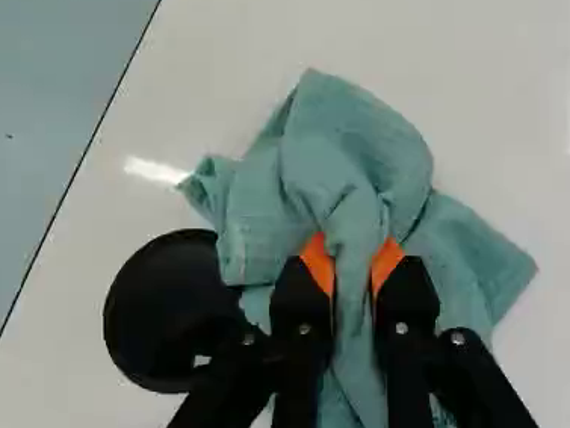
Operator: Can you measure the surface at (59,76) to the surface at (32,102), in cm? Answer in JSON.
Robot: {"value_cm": 10.3}
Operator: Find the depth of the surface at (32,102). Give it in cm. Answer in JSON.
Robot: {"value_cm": 114.2}
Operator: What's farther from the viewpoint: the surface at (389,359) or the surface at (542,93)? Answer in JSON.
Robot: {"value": "surface at (542,93)"}
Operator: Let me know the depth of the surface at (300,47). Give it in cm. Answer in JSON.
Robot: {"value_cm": 25.9}
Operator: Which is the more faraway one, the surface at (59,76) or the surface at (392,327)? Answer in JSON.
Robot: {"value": "surface at (59,76)"}
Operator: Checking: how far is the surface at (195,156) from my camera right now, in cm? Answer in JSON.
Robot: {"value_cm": 25.1}
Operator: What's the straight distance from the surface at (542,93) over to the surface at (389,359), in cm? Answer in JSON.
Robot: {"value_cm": 22.7}
